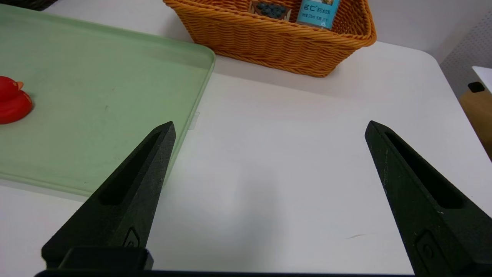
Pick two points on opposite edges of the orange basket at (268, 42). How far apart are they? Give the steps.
Physical span ≈ 25.9 cm
Edges: (192, 38), (376, 38)
Span in pixels = 376 - 192 = 184 px
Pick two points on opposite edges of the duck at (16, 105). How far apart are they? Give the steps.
Physical span ≈ 4.2 cm
Edges: (16, 81), (16, 120)
Span in pixels = 120 - 81 = 39 px
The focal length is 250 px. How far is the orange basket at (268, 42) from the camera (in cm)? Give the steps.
Depth = focal length · physical span / span in pixels = 250 · 25.9 / 184 = 35.2 cm
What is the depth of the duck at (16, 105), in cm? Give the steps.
Depth = focal length · physical span / span in pixels = 250 · 4.2 / 39 = 26.9 cm
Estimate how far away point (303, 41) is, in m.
0.330
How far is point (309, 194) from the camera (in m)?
0.267
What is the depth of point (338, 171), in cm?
29.1
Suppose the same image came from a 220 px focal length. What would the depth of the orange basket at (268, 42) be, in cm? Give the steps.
Depth = focal length · physical span / span in pixels = 220 · 25.9 / 184 = 31.0 cm
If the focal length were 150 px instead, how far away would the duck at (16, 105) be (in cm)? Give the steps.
Depth = focal length · physical span / span in pixels = 150 · 4.2 / 39 = 16.2 cm
